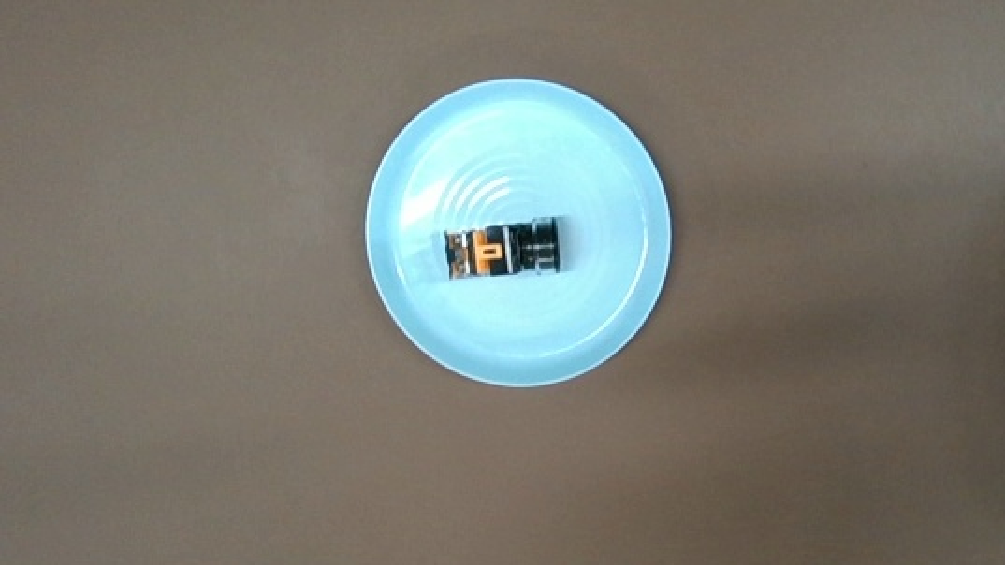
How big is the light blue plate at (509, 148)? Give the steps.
True span ≈ 18.6 cm
Edge pixels: (517, 79), (517, 386)
Span in pixels = 386 - 79 = 307 px
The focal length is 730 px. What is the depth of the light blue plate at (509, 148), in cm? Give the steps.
Distance from the camera = focal length × true span / span in pixels = 730 × 18.6 / 307 = 44.2 cm
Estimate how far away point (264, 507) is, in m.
0.492
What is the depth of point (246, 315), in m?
0.465
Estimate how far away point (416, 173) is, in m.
0.440
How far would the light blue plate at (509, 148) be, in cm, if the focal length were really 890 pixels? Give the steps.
Distance from the camera = focal length × true span / span in pixels = 890 × 18.6 / 307 = 53.9 cm
